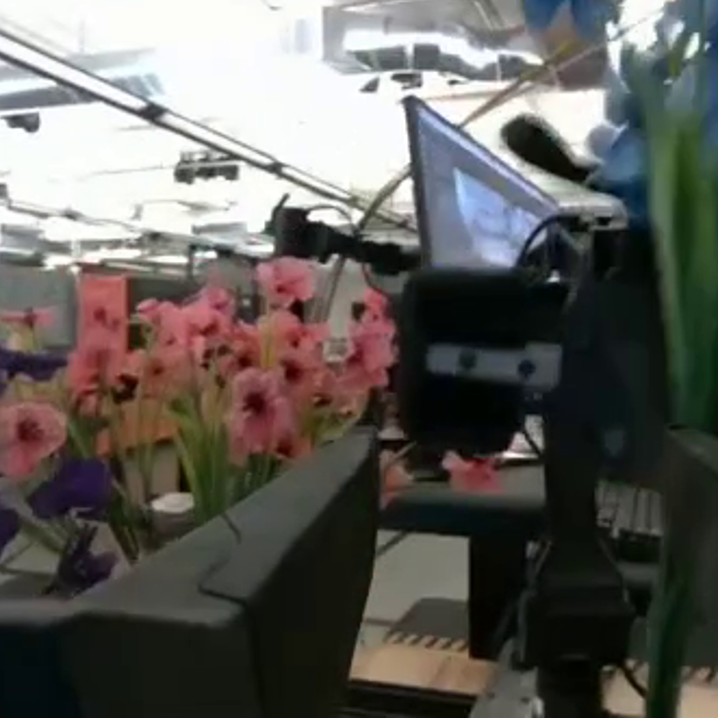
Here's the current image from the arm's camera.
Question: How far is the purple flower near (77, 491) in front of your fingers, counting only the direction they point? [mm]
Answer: Moving straight along its axis, the tool tip reaches the level of the purple flower near (77, 491) after 115 millimeters.

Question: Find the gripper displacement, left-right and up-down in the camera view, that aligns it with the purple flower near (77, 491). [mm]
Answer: The lateral and vertical move bringing the gripper in line with the purple flower near (77, 491) is 146 millimeters to the left and 81 millimeters down.

